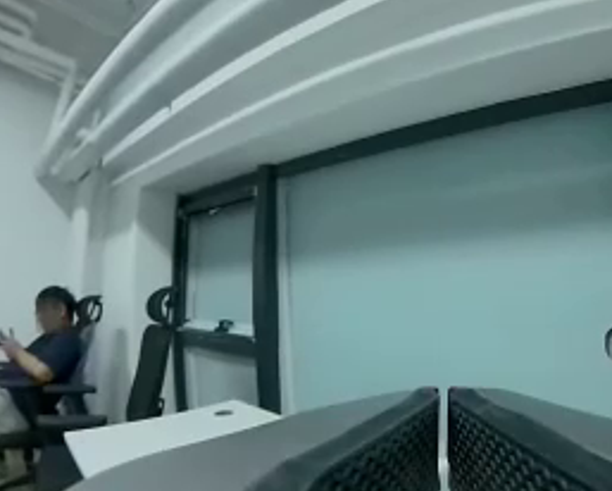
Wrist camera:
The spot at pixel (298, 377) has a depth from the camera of 1.8 m.
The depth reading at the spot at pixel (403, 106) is 1.2 m.
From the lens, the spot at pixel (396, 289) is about 1.4 m away.
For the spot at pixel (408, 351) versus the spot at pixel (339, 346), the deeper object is the spot at pixel (339, 346).
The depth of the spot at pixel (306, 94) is 1.4 m.
